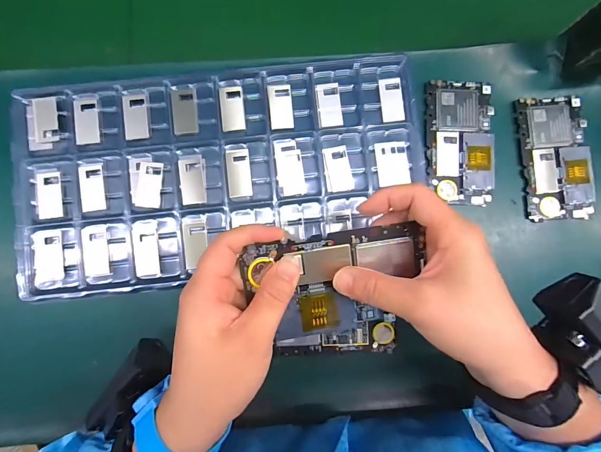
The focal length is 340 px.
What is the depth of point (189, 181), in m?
0.31
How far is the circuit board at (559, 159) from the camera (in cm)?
34.1
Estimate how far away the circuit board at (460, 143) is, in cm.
34.0
